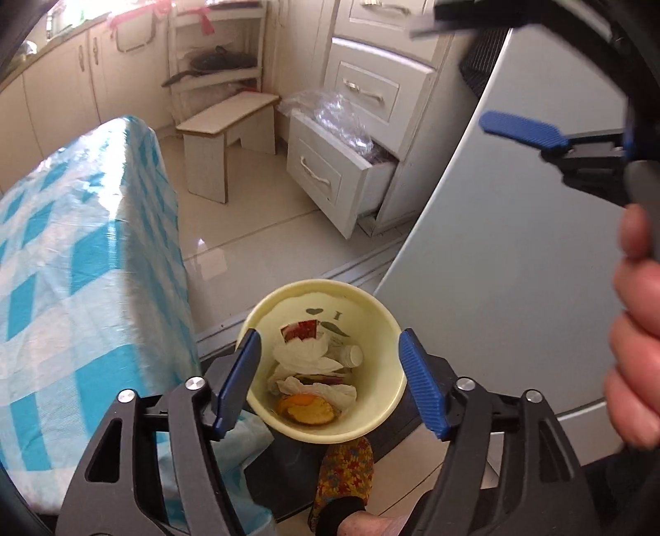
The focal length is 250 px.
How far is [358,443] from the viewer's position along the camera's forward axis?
39.5cm

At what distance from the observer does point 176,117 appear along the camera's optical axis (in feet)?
2.521

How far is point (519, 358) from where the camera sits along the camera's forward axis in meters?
0.278

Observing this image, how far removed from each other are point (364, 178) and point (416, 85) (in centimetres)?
22.3

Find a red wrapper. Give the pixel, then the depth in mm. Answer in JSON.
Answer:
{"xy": [300, 330], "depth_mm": 420}

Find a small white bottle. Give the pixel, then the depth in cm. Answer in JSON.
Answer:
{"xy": [351, 356], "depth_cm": 40.6}

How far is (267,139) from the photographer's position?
87.9 centimetres

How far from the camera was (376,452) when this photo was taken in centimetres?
41.9

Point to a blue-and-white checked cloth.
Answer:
(74, 263)

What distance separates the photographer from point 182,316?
30.9 cm

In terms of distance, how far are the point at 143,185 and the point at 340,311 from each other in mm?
369

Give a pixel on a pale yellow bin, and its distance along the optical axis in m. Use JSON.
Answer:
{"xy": [372, 317], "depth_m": 0.358}

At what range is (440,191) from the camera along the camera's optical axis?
295mm

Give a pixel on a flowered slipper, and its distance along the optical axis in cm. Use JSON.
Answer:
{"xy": [345, 474], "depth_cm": 33.1}

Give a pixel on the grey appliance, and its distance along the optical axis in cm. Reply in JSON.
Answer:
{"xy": [515, 255], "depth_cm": 24.2}

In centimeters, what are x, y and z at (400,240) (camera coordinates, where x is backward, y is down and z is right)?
(-78.3, -8.8, 22.9)

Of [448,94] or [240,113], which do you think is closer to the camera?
[448,94]

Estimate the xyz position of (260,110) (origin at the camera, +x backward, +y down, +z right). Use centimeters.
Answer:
(-69.0, -51.0, -22.0)

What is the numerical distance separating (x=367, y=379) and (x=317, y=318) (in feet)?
0.441

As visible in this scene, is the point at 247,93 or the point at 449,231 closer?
the point at 449,231

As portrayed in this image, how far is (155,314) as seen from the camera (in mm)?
160

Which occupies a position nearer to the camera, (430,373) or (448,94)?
(430,373)

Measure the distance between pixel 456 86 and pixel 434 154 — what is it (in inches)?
7.51
